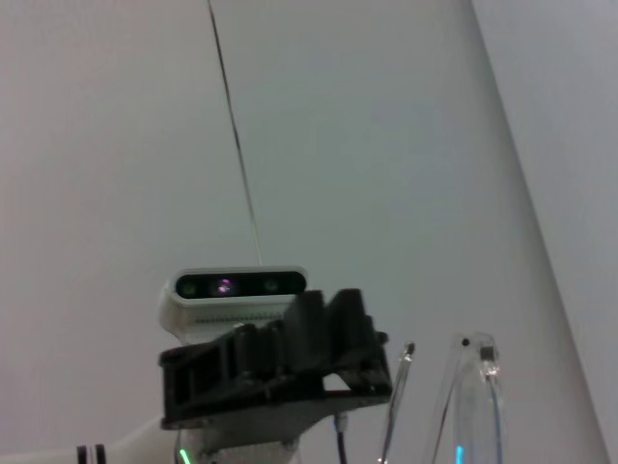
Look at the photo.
Relative to the camera, pixel (452, 112) sits at a depth of 76 cm.
The distance from pixel (485, 130) to pixel (452, 112) is 5 cm.
Pixel (358, 92) is at a depth of 75 cm.
The direct distance between pixel (461, 119) and pixel (301, 213) works out to 24 cm.
The distance from the camera to pixel (516, 245) is 74 cm.
Pixel (118, 28) and pixel (516, 245) sit about 57 cm from each other.
The range from the camera to pixel (485, 130) is 76 cm.
